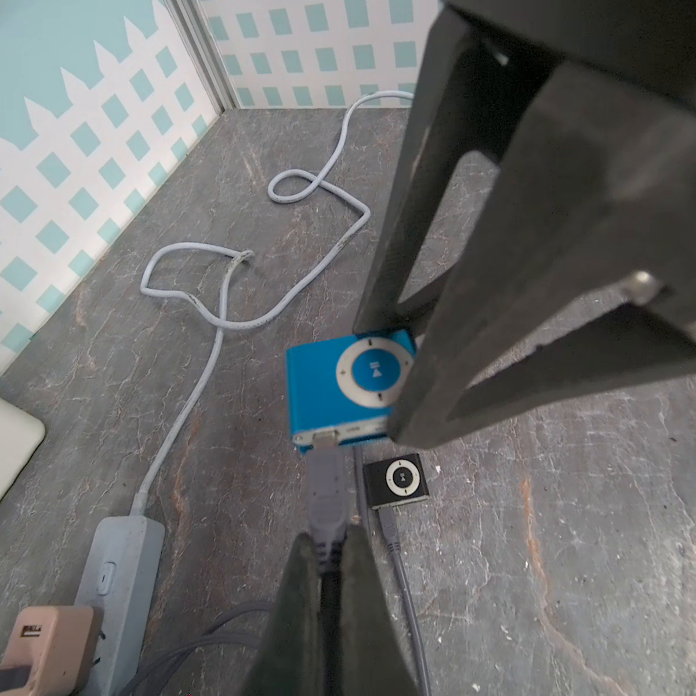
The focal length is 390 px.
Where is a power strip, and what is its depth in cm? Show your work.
Location: (121, 566)
Edge pixels: (76, 598), (148, 613)
Size in the image = sqrt((148 - 76)^2 + (613 - 598)^2) = 74 px
Real size ≈ 5.0 cm
Distance from the camera = focal length * real size / size in the image = 390 * 5.0 / 74 = 26.4 cm
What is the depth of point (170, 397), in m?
0.371
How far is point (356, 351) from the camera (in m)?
0.115
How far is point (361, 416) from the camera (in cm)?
10.2
